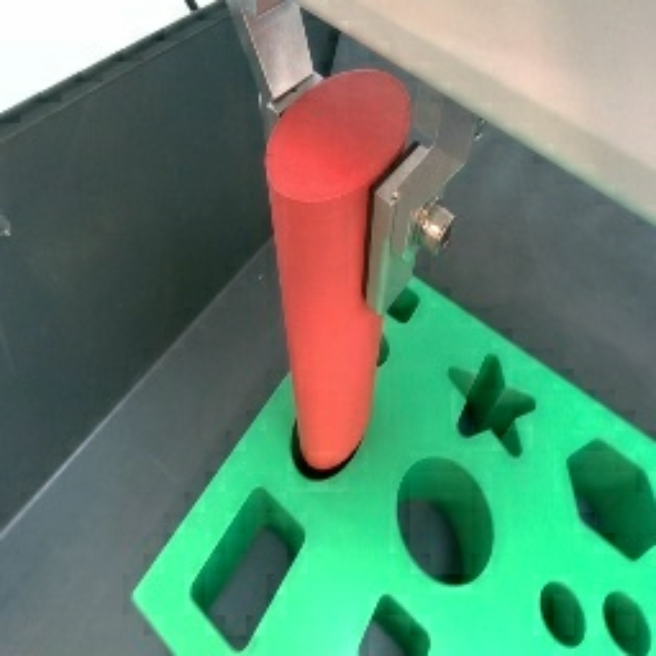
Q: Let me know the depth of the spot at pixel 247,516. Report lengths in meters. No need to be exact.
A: About 0.23 m.
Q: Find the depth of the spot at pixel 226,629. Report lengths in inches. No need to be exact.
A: 9 in.
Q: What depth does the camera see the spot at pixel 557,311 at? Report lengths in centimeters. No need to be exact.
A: The camera is 31 cm from the spot at pixel 557,311.
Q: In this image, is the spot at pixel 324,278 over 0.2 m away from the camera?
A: No
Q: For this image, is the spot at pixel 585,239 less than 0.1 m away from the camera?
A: No
